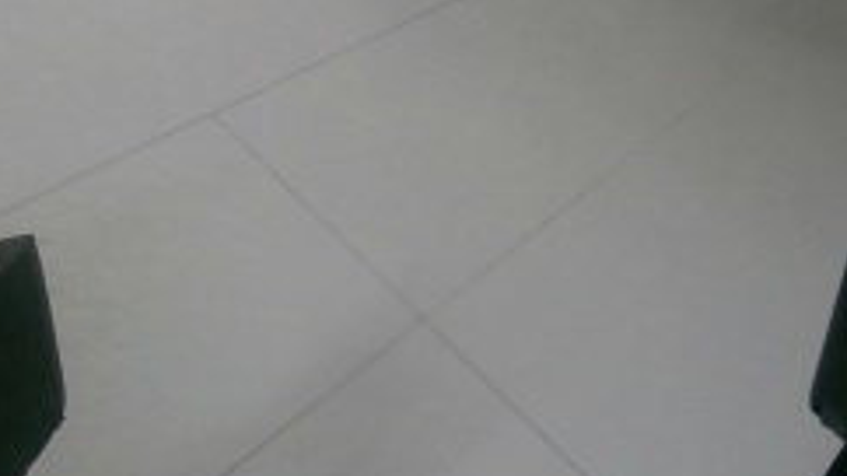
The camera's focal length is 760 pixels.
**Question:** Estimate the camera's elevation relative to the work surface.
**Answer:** 173 mm

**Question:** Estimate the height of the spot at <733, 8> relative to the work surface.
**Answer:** 0 mm

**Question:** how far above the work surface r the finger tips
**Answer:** 86 mm

